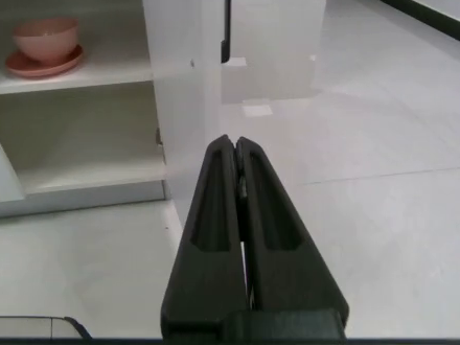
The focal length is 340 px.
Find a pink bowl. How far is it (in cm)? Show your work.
Location: (46, 43)
Opposite edges: (15, 41), (76, 41)
Span in pixels = 76 - 15 = 61 px
Real span ≈ 12.1 cm
Depth = focal length × real span / span in pixels = 340 × 12.1 / 61 = 67.4 cm
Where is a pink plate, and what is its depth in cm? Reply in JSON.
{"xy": [25, 67], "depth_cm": 72.0}
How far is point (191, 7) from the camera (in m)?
0.317
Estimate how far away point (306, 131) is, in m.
1.208
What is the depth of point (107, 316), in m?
0.728
